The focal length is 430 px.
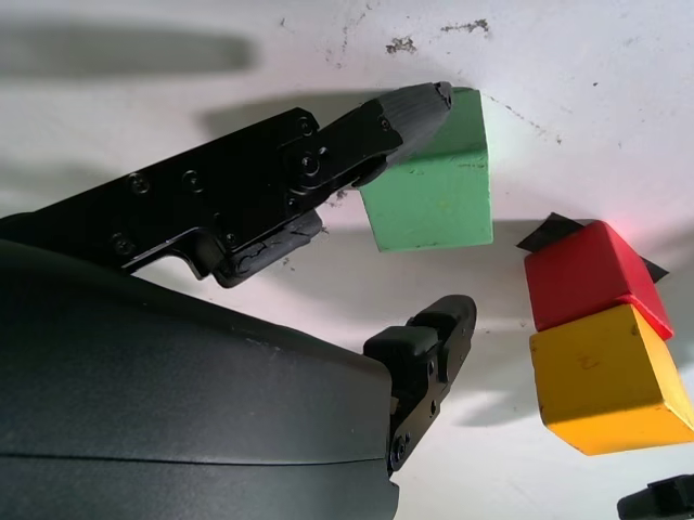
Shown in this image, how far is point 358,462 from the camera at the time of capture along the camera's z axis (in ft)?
0.293

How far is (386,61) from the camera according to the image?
6.93 inches

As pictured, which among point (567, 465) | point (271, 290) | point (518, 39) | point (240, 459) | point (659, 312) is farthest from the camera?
point (567, 465)

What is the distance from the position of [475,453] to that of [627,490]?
0.668 ft

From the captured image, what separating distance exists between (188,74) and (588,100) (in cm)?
17.6

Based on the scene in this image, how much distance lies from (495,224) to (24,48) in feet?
0.815

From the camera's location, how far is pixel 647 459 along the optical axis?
446 millimetres

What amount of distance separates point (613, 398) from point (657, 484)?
0.203 metres

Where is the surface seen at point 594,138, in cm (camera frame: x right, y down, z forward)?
(10.7, -5.5, 18.9)

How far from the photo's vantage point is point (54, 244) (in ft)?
0.222

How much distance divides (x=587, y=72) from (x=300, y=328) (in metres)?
0.254

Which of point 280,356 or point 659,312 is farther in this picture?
point 659,312

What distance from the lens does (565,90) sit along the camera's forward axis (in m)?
0.175

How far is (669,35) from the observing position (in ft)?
0.511

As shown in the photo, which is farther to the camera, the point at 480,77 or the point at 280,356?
the point at 480,77

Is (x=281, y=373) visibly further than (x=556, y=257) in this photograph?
No

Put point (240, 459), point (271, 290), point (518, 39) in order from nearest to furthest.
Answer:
point (240, 459)
point (518, 39)
point (271, 290)

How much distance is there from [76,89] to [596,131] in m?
0.247

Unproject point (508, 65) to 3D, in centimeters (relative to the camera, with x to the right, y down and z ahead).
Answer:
(6.1, -7.9, 17.1)

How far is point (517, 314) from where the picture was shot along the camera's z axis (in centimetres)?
29.5

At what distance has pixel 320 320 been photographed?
326 mm

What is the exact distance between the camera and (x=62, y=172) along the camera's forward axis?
254 mm

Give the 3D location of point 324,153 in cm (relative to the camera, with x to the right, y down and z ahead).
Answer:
(-0.7, -2.4, 9.5)
